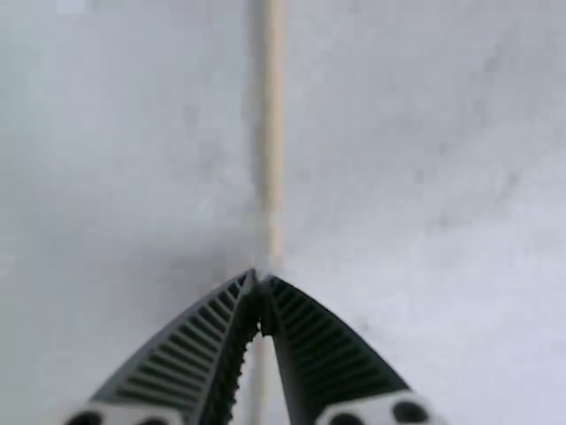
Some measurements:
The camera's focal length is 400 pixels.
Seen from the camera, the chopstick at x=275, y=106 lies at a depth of 123 mm.
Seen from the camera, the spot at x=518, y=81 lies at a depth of 118 mm.
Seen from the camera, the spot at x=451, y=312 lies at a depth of 148 mm.
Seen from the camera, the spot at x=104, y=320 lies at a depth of 156 mm.
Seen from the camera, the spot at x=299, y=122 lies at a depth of 125 mm.
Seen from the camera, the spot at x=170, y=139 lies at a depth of 128 mm.
